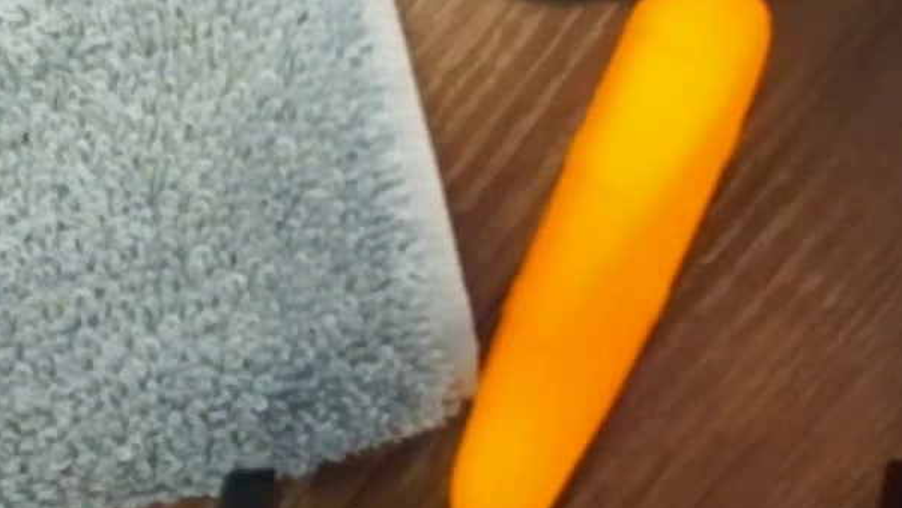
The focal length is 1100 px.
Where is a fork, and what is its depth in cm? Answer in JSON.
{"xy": [611, 247], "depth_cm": 16.1}
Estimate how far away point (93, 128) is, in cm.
15.8
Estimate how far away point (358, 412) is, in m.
0.16
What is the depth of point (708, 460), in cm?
17.6
